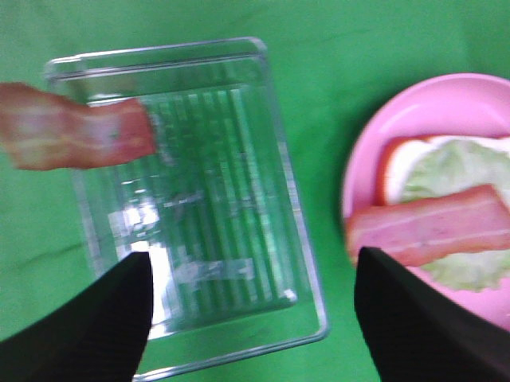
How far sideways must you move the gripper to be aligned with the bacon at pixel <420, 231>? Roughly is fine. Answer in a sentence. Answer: With respect to the gripper tips, the lateral displacement of the bacon at pixel <420, 231> is 12 cm to the right.
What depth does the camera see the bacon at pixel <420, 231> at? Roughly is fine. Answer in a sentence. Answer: The camera sees the bacon at pixel <420, 231> at a depth of 28 cm.
